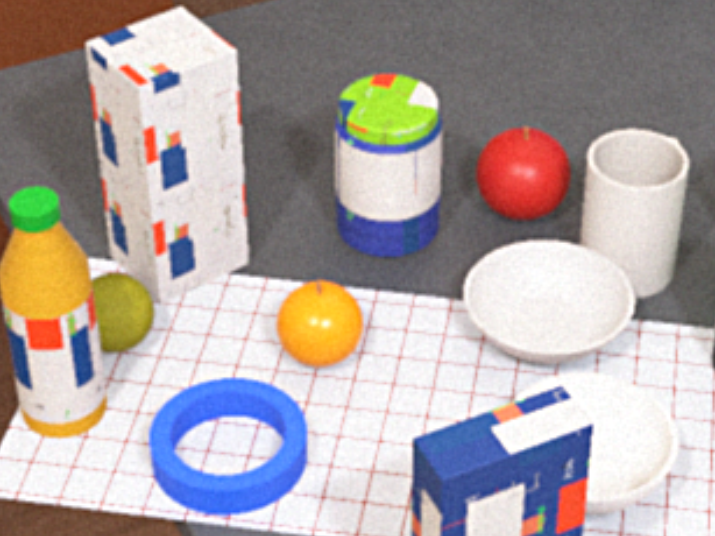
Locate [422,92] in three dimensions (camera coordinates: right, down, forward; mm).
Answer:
(48, -131, 1334)

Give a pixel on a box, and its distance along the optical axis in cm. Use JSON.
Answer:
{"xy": [171, 152], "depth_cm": 126.0}

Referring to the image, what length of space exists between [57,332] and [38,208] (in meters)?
0.09

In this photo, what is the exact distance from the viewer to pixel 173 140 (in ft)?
4.12

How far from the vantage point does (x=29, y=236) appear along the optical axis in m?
1.14

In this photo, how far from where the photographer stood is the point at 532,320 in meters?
1.31

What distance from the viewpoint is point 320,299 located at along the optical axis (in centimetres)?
125.4

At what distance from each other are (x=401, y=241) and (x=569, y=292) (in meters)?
0.13

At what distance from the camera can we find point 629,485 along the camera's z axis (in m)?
1.19

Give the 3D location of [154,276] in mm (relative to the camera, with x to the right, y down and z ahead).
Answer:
(-147, 6, 1322)

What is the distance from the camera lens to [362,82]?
1.34 meters

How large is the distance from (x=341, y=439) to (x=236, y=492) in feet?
0.32

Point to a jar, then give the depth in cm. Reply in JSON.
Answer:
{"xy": [387, 166], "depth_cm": 131.4}

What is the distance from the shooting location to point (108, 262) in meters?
1.37

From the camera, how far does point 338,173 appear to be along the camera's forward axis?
53.17 inches

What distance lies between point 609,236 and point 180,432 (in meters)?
0.34
